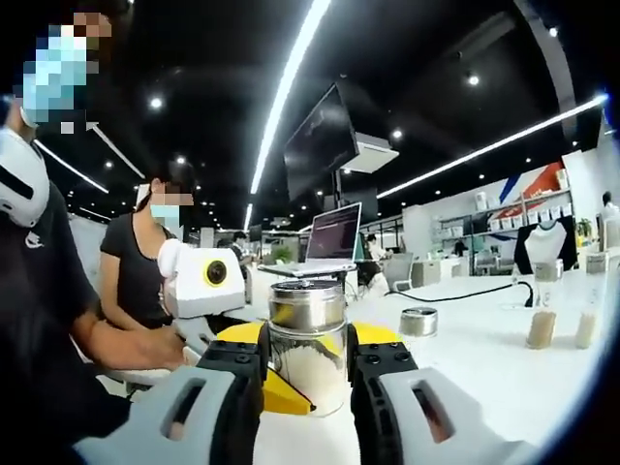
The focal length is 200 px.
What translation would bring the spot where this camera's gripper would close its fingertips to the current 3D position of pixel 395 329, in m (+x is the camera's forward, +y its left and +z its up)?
(0.221, -0.164, -0.140)

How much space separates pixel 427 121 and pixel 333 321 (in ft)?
12.12

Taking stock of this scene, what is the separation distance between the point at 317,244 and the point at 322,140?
18.55 inches

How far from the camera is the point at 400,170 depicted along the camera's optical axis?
14.098 ft

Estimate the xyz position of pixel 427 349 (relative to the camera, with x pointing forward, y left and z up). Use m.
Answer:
(0.240, -0.186, -0.182)

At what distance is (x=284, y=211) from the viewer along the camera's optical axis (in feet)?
20.58

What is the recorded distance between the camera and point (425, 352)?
0.762 feet

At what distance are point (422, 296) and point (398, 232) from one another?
18.216ft

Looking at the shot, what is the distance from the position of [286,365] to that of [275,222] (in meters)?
6.43

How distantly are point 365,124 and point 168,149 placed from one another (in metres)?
3.85

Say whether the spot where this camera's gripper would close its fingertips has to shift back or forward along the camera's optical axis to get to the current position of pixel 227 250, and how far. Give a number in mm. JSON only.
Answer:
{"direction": "forward", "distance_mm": 56}

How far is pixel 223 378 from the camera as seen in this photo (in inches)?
2.03

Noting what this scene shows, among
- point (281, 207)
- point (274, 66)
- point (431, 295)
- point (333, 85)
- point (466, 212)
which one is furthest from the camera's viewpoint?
point (281, 207)

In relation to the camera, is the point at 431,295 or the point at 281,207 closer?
the point at 431,295

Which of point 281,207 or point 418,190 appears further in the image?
point 281,207

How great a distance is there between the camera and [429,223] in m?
5.02

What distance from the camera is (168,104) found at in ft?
7.02

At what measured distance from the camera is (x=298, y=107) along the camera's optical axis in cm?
264.3

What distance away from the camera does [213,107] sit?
243.9 cm

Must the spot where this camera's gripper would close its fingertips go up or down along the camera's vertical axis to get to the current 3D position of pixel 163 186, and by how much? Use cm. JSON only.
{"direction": "up", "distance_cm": 20.7}

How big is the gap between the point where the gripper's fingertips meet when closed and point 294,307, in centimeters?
4.3

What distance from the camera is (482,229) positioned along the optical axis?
8.442 ft

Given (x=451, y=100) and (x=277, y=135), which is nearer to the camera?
(x=451, y=100)

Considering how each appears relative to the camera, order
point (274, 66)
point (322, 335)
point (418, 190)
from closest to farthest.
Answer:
point (322, 335) → point (274, 66) → point (418, 190)

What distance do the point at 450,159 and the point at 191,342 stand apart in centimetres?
501.8

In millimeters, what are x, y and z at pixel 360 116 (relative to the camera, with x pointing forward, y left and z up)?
(2774, -832, 1805)

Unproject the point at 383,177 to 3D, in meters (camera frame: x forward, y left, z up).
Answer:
(4.755, -1.881, 1.353)
